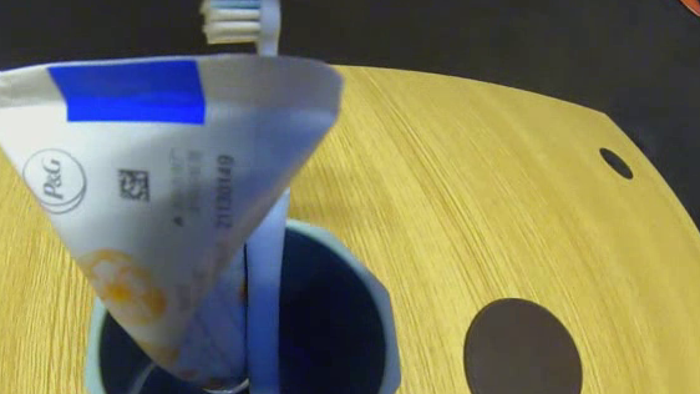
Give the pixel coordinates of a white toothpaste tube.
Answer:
[150,178]

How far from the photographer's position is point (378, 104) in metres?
0.431

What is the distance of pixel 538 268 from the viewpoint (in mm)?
327

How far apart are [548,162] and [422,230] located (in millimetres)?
251

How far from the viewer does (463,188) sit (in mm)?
369

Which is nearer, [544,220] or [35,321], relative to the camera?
[35,321]

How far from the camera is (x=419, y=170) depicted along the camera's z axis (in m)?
0.370

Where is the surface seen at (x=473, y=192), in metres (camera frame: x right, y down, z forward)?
(0.118, -0.011, 0.369)

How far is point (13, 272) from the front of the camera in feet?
0.676

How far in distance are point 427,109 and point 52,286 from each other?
41.9cm

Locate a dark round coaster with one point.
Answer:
(522, 367)

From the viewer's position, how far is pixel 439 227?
326 mm

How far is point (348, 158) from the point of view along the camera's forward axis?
355mm

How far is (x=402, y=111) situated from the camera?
43.3cm

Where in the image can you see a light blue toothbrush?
(241,11)

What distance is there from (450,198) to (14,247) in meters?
0.364

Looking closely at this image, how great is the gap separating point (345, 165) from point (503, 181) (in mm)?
170

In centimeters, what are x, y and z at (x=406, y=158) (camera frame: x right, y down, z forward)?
(5.4, -4.2, 37.6)
